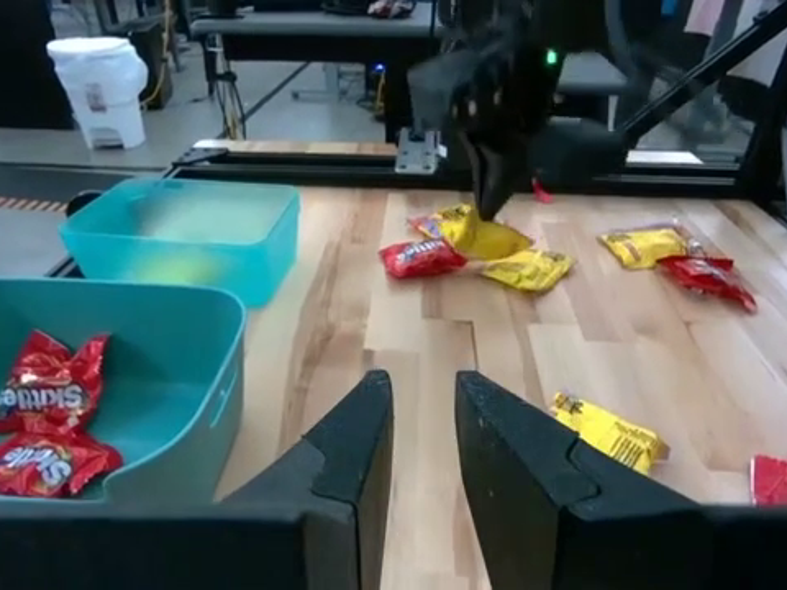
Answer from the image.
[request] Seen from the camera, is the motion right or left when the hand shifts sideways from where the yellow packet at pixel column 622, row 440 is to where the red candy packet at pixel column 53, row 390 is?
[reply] left
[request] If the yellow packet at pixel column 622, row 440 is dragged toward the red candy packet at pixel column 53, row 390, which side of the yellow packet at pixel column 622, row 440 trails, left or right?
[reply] right
